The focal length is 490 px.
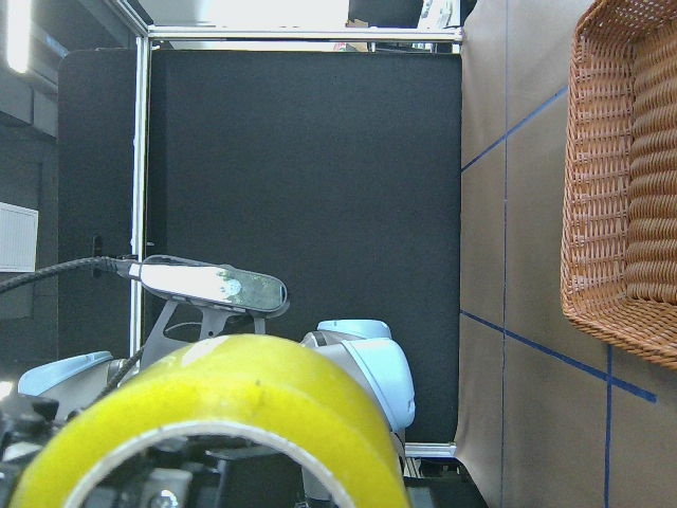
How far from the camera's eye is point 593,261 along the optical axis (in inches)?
21.68

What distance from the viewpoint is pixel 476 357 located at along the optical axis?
119.3 centimetres

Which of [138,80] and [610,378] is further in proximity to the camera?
[138,80]

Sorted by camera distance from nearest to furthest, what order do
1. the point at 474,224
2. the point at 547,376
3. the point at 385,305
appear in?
the point at 547,376 → the point at 474,224 → the point at 385,305

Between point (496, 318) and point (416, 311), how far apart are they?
0.362 metres

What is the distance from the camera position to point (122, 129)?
140.7cm

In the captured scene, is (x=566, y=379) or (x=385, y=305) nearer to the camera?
(x=566, y=379)

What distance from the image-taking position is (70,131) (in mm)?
1413

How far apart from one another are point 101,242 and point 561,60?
123.9 centimetres

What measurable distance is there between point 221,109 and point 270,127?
0.496 feet

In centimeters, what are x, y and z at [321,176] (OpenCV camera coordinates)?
(-5.4, -21.8, 140.1)

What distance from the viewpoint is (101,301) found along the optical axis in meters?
1.384

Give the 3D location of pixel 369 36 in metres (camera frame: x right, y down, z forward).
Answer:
(0.084, -0.607, 1.376)

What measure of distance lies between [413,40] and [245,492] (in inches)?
55.64

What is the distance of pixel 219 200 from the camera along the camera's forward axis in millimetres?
1412

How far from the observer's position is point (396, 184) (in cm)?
139.1

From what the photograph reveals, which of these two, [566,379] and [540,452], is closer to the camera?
[566,379]

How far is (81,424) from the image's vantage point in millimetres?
115

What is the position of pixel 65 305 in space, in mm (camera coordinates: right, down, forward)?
(-781, 150, 1389)

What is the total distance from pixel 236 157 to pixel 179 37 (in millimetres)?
372

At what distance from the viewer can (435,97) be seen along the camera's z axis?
1391 millimetres

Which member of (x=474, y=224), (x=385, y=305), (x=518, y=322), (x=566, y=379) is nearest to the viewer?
(x=566, y=379)

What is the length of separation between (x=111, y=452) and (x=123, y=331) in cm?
139.6
